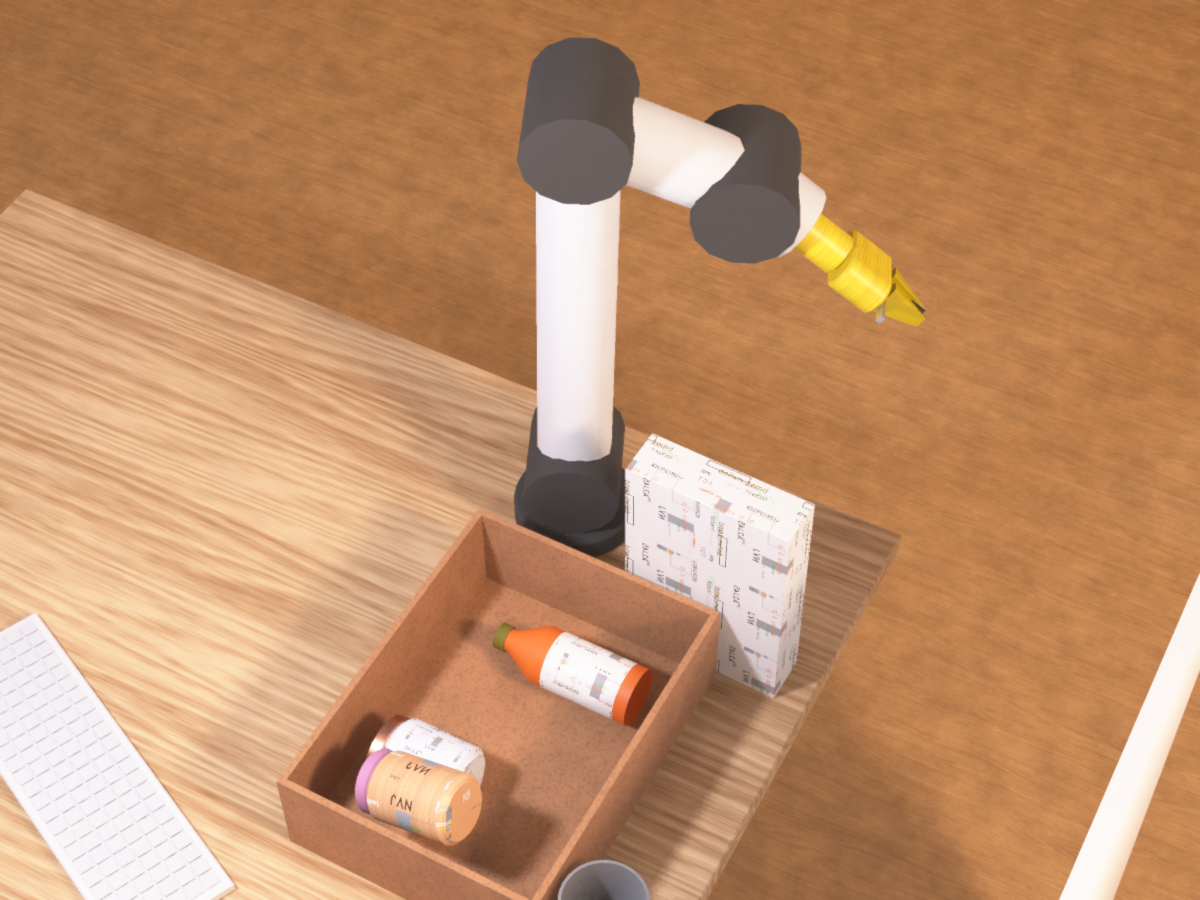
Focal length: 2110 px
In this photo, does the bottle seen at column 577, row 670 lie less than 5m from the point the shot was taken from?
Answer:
Yes.
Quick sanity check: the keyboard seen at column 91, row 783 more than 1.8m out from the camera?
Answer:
Yes.
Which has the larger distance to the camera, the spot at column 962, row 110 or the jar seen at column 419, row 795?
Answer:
spot at column 962, row 110
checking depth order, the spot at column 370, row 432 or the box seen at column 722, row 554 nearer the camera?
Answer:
box seen at column 722, row 554
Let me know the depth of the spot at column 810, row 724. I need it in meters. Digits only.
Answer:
3.42
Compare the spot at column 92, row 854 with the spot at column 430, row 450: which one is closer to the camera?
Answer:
spot at column 92, row 854
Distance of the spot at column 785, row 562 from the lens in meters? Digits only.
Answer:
2.14
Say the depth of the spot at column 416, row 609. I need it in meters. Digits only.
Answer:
2.27
